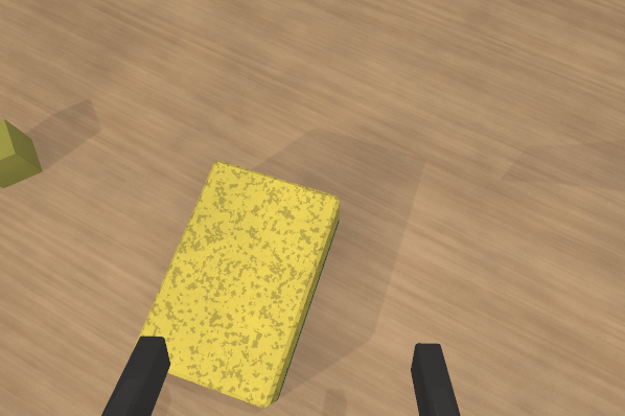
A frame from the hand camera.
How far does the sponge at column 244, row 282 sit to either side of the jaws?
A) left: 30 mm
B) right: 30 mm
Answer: A) left: 30 mm
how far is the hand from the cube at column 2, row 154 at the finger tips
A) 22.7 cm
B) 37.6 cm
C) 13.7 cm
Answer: A) 22.7 cm
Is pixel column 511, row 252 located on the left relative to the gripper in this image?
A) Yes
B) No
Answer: B) No
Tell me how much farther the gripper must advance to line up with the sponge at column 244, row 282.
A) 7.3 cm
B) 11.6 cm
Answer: A) 7.3 cm
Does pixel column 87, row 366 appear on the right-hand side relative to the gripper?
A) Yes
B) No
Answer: B) No
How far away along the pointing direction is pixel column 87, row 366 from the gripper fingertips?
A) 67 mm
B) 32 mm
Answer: A) 67 mm
